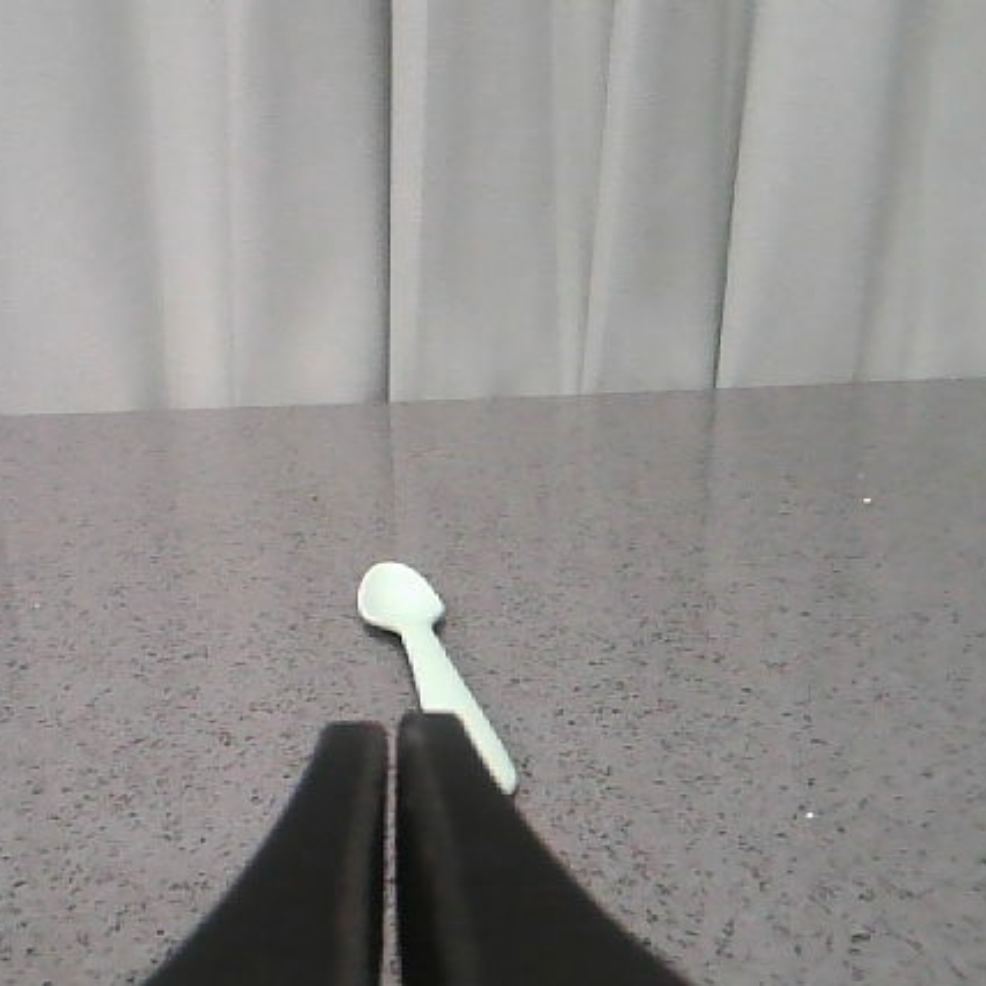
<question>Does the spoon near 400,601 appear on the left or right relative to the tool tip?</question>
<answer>right</answer>
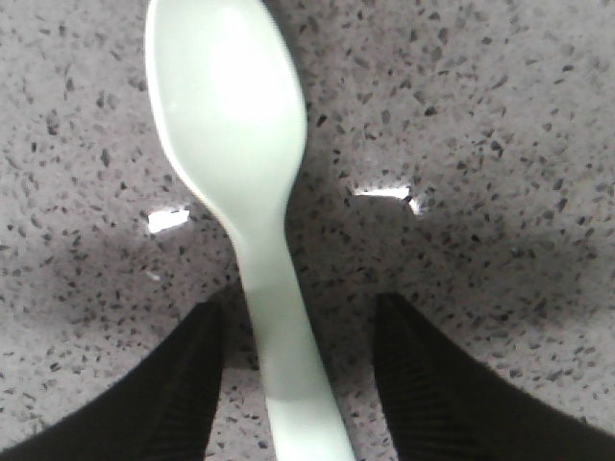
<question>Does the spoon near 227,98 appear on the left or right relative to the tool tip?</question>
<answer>left</answer>
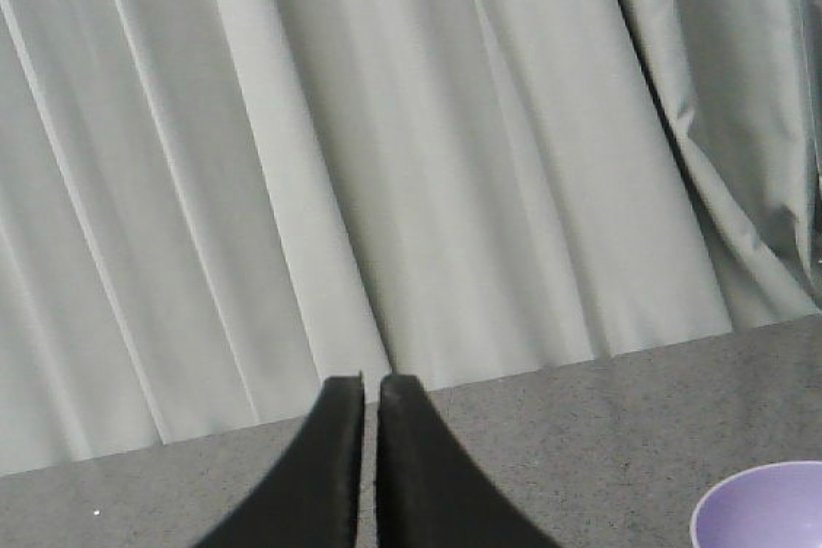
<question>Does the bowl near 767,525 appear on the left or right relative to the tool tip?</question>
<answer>right</answer>
